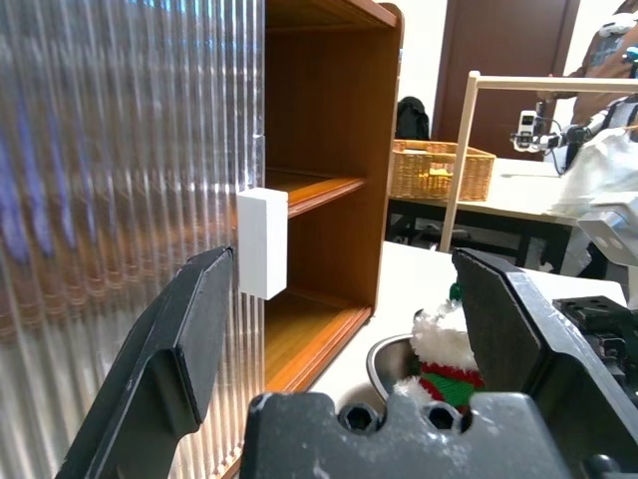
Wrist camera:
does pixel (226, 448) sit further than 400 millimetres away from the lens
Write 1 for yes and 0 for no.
0
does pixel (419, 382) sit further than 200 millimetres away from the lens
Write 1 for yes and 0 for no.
1
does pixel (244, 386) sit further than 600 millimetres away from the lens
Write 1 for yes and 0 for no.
0
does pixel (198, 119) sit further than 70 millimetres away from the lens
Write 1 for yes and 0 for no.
1
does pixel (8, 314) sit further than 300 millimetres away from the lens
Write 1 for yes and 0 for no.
0
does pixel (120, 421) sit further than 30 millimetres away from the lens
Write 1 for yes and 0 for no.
1
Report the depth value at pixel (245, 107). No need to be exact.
Roughly 190 millimetres.
